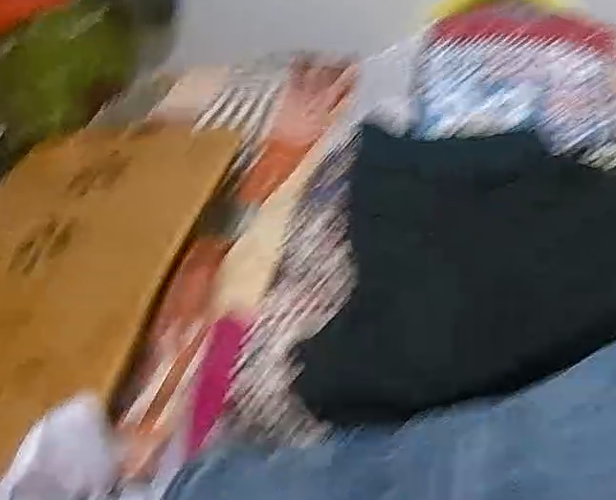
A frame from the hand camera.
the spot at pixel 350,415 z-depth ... 33 cm
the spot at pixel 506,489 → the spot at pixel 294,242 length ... 31 cm
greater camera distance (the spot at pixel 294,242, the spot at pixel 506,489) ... The spot at pixel 294,242
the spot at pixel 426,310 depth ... 35 cm
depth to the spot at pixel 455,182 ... 49 cm
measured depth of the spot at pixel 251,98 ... 92 cm
